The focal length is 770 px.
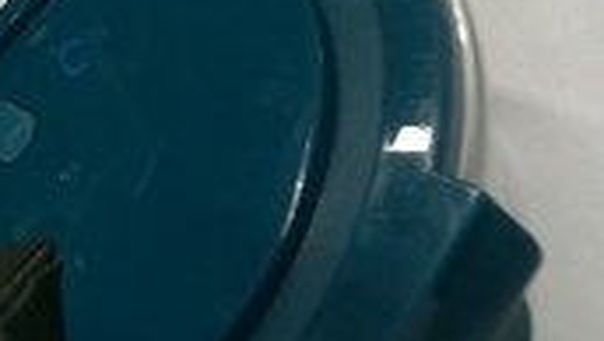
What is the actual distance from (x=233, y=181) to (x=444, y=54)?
37 mm

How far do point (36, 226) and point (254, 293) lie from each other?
0.179 feet

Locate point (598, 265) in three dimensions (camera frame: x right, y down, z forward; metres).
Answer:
(0.060, 0.019, 0.152)

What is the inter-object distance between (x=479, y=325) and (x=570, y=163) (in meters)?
0.08

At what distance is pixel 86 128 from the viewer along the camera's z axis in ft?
0.48

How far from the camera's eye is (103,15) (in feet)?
0.52

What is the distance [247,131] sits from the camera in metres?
0.12

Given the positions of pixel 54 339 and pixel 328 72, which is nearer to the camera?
pixel 54 339

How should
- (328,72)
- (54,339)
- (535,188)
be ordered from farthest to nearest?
(535,188) > (328,72) > (54,339)

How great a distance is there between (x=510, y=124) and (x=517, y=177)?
0.55 inches

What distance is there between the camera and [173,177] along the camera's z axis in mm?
129

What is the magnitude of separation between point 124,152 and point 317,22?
0.139 feet

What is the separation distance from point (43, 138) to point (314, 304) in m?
0.08

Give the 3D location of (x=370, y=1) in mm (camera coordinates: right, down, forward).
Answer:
(11, -26, 121)

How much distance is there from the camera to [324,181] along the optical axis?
0.11 m

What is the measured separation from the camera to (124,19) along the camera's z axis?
155 mm

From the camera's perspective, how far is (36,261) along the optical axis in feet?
0.28

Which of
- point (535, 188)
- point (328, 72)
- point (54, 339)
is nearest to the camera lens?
point (54, 339)

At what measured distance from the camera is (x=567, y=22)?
0.18m

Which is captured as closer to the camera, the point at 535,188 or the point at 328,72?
the point at 328,72

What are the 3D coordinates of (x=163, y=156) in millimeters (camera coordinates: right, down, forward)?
(-24, -2, 132)

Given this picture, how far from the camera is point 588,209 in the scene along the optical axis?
159 mm
